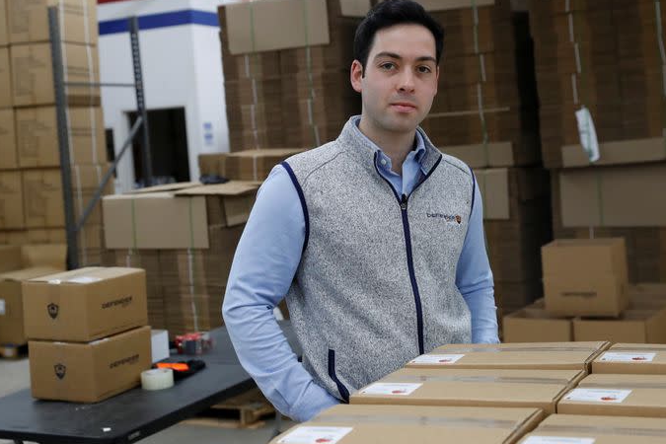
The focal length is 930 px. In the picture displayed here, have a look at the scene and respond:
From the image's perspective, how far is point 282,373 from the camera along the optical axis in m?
1.91

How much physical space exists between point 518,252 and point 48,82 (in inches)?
172

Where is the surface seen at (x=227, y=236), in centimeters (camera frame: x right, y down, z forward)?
(-62, 8, 545)

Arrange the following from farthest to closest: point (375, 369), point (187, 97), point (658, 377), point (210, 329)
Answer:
point (187, 97) → point (210, 329) → point (375, 369) → point (658, 377)

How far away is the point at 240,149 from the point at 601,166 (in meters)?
2.44

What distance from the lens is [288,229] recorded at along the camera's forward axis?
1911 mm

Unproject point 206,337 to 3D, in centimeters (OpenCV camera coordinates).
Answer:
(-57, 52, 421)

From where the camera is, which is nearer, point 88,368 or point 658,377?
point 658,377

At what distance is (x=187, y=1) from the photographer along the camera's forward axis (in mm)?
10427

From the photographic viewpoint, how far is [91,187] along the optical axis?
8122 mm

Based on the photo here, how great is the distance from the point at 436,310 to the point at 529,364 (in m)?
0.34

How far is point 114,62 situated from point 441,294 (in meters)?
9.55

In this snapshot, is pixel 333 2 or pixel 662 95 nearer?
pixel 662 95

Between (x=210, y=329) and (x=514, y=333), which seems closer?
(x=514, y=333)

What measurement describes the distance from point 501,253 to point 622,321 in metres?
1.52

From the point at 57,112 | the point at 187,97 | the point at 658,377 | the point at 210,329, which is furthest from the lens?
the point at 187,97

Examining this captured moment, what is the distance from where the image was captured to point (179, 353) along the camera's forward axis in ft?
13.5

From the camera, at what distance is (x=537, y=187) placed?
5.83 m

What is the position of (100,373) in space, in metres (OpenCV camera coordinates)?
(-0.85, 0.56, 3.43)

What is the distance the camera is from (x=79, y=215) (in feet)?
26.4

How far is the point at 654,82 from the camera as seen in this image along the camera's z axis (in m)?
4.95

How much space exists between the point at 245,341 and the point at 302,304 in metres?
0.15

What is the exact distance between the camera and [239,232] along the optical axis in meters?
5.56
